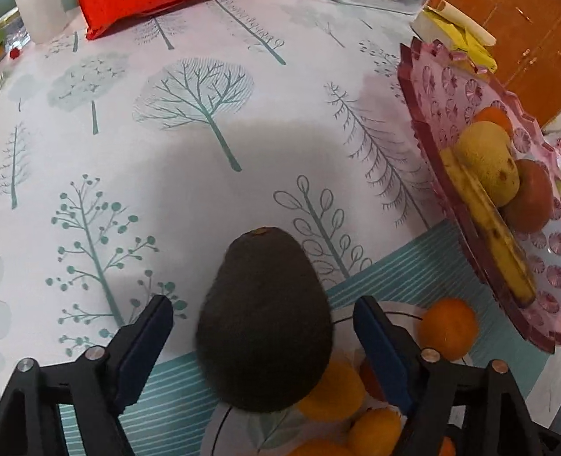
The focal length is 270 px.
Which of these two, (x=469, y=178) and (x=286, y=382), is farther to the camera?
(x=469, y=178)

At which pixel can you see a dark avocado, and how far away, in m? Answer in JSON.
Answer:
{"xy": [263, 327], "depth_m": 0.085}

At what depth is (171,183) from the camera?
6.02 inches

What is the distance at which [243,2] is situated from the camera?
252 millimetres

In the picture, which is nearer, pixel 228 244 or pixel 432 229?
pixel 228 244

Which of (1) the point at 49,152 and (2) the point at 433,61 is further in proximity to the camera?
(2) the point at 433,61

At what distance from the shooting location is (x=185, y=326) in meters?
0.128

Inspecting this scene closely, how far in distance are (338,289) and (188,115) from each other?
0.503 feet

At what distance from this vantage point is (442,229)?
0.182m

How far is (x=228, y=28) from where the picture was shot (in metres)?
0.222

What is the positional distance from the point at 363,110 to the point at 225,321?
20.1 centimetres

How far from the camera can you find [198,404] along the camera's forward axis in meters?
0.114

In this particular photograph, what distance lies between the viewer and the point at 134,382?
2.53 inches

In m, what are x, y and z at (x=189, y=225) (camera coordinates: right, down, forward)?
(-0.052, -0.002, 0.146)

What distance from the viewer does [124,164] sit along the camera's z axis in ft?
0.494

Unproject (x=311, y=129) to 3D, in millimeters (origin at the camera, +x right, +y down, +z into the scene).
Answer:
(23, -72, 188)

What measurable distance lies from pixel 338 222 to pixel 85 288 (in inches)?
6.20

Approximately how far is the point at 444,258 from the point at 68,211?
0.860ft
